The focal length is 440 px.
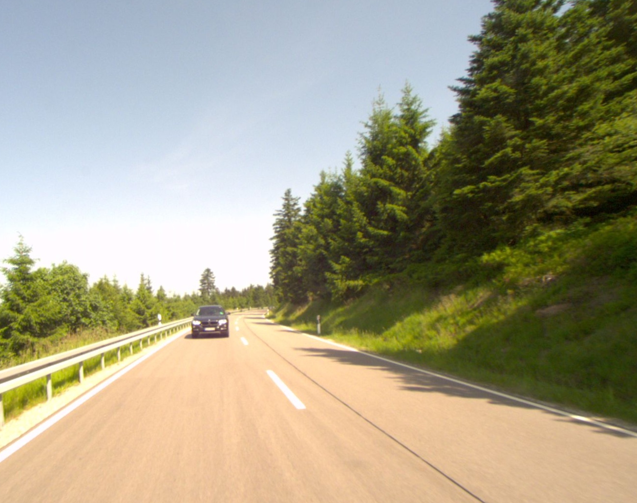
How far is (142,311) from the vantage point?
151ft

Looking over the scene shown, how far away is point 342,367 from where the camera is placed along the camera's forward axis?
12.1m

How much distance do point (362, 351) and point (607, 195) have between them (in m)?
9.54

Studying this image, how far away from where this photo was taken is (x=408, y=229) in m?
30.7

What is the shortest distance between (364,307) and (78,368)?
1995cm

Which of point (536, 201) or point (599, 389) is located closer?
point (599, 389)

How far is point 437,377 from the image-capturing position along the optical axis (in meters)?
11.1

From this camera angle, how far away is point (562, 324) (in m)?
12.5

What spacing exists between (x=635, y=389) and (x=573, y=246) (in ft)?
20.3

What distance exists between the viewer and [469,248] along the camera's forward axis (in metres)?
24.6

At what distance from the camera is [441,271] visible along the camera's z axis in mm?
22938

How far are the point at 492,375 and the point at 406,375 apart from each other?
101 inches

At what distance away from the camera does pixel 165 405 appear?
23.2ft

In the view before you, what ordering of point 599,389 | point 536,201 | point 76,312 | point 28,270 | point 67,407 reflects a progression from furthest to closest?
point 76,312
point 28,270
point 536,201
point 599,389
point 67,407

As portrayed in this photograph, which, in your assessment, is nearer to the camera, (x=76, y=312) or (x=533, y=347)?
(x=533, y=347)

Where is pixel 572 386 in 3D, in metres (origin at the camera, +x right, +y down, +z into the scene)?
(4.79, 2.74, 10.02)

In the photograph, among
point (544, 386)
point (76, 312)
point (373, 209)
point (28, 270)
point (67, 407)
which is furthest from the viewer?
point (373, 209)

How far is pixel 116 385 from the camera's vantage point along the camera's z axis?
8.84m

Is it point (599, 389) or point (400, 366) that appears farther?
point (400, 366)

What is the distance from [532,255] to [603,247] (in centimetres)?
395

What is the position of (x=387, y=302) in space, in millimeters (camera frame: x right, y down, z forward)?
(3390, 2836, 25494)

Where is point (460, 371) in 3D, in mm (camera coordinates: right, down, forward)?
(3214, 2938, 11554)

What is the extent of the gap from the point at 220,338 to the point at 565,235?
48.3 feet
